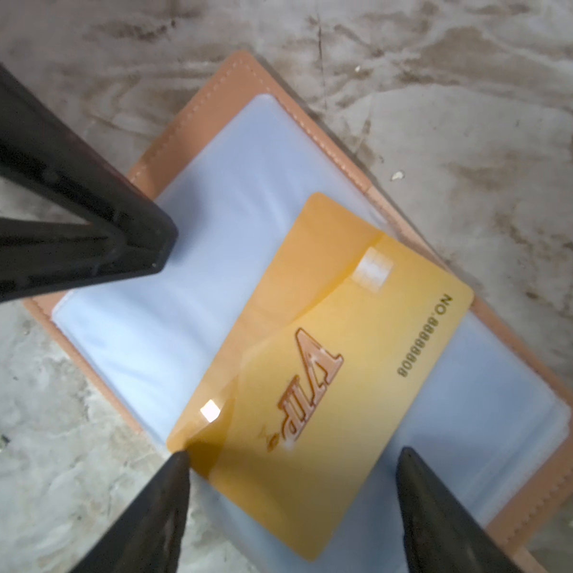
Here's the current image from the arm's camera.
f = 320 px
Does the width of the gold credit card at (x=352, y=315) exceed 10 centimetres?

No.

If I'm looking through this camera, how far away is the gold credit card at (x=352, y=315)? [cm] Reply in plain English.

In this image, the depth of the gold credit card at (x=352, y=315) is roughly 9.4 centimetres.

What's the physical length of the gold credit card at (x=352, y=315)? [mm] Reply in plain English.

Physically, the gold credit card at (x=352, y=315) is about 85 millimetres in length.

